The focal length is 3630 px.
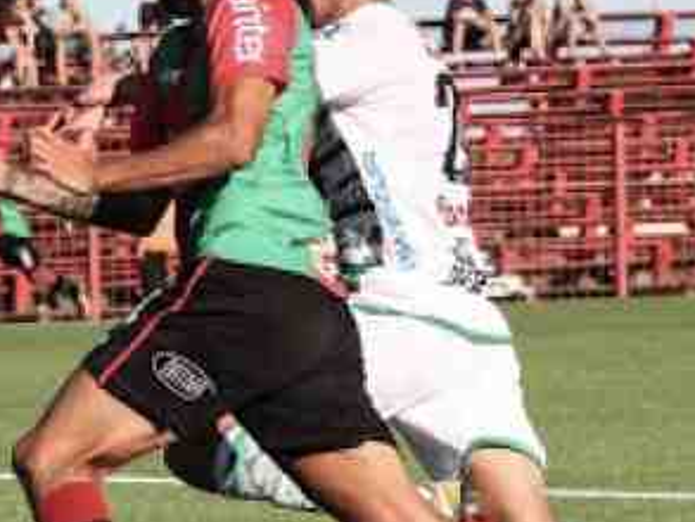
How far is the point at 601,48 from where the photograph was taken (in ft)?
155

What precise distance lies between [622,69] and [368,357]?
37.7m

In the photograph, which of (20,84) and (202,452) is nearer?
(202,452)

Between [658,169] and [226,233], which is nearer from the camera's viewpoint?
[226,233]

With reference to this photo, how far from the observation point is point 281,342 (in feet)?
25.2

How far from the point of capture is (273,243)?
7.77 metres

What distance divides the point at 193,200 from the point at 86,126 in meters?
1.66

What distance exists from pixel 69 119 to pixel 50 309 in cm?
2839

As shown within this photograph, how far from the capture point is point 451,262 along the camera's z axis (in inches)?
346

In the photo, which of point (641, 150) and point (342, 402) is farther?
point (641, 150)

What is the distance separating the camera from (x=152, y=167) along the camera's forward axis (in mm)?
7500

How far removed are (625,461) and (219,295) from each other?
9292 mm

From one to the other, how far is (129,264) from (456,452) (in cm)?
3034

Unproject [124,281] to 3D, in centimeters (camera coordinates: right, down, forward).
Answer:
(-237, 21, 3853)

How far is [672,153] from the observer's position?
41.0 meters

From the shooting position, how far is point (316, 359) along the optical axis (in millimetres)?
7682

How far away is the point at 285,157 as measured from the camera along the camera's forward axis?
7.86m

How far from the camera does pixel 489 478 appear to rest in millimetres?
8482

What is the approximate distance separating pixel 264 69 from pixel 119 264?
30.9 meters

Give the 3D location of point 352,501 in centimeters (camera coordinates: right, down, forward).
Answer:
(1, 51, 767)

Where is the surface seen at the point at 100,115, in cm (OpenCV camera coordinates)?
(-67, -40, 990)
